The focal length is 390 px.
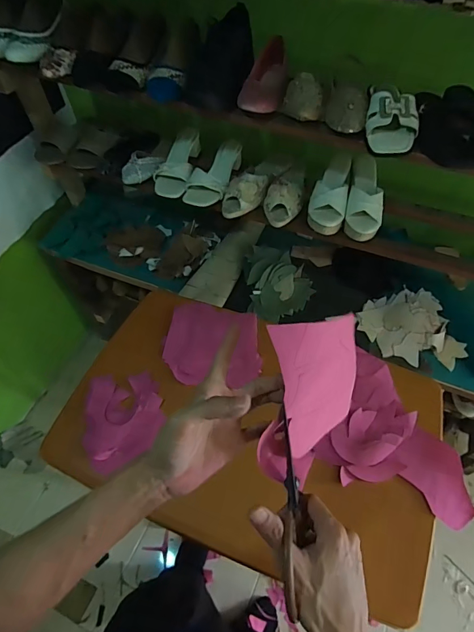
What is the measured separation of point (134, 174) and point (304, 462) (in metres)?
0.835

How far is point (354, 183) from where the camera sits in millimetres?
925

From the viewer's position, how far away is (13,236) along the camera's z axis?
1.202m

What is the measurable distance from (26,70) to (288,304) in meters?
0.850

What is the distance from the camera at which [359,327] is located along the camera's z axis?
1027mm

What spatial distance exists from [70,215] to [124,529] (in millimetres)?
1163

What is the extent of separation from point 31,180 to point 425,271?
1191 mm

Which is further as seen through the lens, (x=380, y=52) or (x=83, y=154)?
(x=83, y=154)

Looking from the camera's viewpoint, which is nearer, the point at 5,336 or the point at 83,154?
the point at 83,154

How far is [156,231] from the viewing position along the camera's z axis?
1.217 meters

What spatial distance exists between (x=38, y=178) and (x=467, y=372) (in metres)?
1.358

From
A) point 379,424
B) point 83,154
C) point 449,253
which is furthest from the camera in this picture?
point 449,253

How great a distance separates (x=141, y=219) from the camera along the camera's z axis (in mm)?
1260

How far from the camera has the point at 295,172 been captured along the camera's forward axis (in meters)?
1.041

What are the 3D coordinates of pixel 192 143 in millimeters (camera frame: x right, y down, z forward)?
(-119, -464, 1035)

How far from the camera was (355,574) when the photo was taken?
353 millimetres

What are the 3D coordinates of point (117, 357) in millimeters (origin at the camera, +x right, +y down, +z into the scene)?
(-268, 92, 860)

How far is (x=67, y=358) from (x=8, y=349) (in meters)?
0.292

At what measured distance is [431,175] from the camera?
1093mm

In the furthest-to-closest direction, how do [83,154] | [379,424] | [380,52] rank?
[83,154], [380,52], [379,424]

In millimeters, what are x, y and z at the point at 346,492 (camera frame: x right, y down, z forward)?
(203, 328, 717)

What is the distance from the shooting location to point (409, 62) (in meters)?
0.847

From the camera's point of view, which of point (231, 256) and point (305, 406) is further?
point (231, 256)
